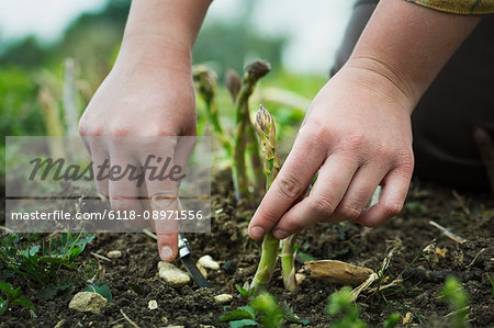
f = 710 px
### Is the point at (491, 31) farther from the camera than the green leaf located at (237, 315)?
yes

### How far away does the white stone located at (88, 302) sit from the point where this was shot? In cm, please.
60.2 centimetres.

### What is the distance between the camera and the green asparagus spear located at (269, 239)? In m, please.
That's 0.625 metres.

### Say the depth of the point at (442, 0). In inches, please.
Roughly 24.1 inches from the viewpoint.

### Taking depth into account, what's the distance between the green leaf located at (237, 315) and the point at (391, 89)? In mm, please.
It comes to 240 millimetres.

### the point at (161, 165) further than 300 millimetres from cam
yes

